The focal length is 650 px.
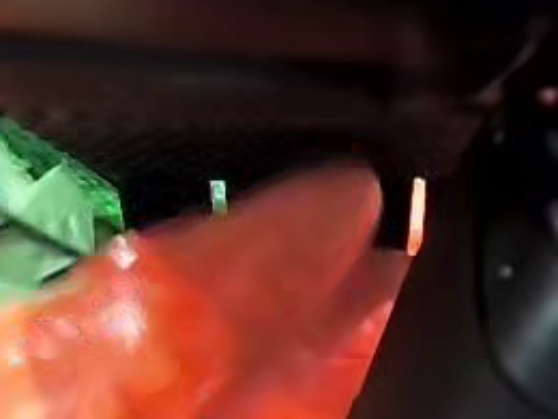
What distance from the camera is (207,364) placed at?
3.35 inches

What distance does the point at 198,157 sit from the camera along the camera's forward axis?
0.08m

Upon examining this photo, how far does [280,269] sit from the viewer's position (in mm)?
86

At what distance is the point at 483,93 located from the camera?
5.6 centimetres

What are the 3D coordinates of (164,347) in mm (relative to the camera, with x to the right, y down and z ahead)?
(-15, 18, 84)

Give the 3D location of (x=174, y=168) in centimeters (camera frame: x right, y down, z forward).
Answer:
(-1.3, -0.5, 8.4)

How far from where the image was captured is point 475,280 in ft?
0.18

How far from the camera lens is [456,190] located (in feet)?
0.20

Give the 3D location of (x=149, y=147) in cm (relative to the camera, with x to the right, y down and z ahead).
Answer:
(-1.4, -0.6, 7.6)

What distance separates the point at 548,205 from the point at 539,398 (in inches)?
0.61

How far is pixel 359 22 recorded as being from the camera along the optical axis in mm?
50

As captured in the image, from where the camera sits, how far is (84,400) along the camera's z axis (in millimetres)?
83

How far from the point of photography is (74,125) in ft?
0.21

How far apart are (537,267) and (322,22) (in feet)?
0.08

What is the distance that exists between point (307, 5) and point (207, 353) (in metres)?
0.05

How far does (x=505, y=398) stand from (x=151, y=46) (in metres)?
0.04
